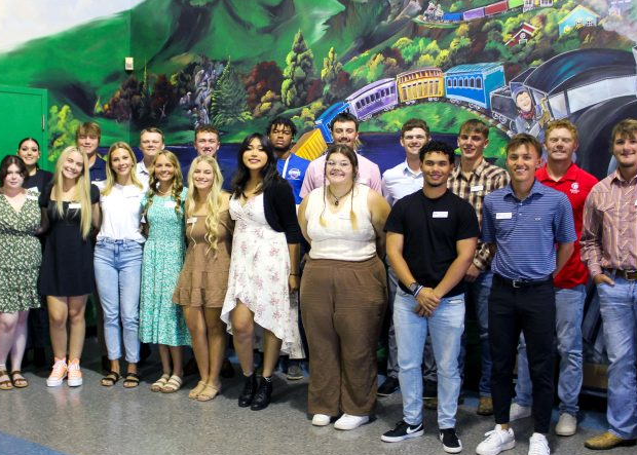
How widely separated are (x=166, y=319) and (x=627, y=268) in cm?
266

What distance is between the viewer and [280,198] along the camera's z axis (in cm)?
415

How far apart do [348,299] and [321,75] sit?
2536 mm

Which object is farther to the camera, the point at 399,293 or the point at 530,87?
the point at 530,87

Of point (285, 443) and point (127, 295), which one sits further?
point (127, 295)

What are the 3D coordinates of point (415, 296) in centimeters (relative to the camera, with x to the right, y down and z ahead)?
(47, 34, 360)

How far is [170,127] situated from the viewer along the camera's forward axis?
6.99 meters

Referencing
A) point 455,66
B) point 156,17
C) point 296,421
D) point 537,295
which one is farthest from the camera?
point 156,17

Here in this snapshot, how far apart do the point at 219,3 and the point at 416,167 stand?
319 centimetres

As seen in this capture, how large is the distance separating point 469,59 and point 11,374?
12.1 feet

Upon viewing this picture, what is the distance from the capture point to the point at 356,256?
153 inches

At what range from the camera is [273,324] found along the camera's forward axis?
4205 mm

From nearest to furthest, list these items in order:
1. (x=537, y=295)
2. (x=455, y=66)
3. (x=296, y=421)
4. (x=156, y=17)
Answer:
1. (x=537, y=295)
2. (x=296, y=421)
3. (x=455, y=66)
4. (x=156, y=17)

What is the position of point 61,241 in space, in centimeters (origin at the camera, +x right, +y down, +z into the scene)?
(-163, 9, 461)

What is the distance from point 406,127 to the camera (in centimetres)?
428

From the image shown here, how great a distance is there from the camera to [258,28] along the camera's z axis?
249 inches

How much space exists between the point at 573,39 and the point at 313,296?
7.31 ft

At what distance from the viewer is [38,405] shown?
14.3 ft

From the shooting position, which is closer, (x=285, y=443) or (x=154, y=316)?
(x=285, y=443)

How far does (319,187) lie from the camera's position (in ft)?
14.5

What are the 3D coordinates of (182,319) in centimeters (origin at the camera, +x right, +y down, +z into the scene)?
(-86, 58, 462)

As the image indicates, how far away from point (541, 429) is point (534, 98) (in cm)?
209

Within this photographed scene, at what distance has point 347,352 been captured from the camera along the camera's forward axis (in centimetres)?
394
